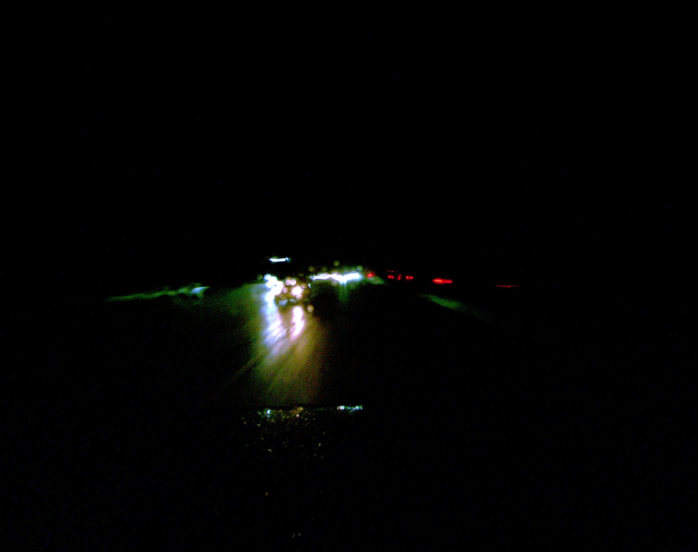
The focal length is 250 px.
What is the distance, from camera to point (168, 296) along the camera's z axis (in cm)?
1755

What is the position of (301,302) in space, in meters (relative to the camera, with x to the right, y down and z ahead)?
(-2.72, 1.51, 14.52)

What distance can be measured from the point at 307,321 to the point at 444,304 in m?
4.88

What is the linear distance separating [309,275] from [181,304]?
73.3 feet

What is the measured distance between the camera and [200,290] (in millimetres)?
21369

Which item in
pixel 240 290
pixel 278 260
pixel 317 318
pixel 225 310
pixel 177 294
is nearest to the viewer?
pixel 317 318

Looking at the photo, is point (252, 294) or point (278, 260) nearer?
point (252, 294)

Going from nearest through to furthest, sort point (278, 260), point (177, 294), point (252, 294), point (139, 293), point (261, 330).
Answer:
point (261, 330) < point (139, 293) < point (177, 294) < point (252, 294) < point (278, 260)

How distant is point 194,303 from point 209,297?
487 cm

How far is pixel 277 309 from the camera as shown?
12356 mm

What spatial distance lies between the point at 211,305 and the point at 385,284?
16.0 meters

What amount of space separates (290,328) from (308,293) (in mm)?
8400

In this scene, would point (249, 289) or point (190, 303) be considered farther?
point (249, 289)

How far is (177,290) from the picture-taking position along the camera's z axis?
18.5 m

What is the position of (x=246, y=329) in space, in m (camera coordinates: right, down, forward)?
(-3.28, 1.71, 8.11)

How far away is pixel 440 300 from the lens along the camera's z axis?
9.14 m

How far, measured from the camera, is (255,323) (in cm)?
903

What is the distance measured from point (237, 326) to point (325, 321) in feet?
9.68

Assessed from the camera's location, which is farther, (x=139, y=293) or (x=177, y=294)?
(x=177, y=294)

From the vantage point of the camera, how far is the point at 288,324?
8.70m

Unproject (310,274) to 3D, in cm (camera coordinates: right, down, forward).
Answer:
(-586, -16, 3837)

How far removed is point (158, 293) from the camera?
16766 mm

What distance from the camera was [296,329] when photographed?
7.82m
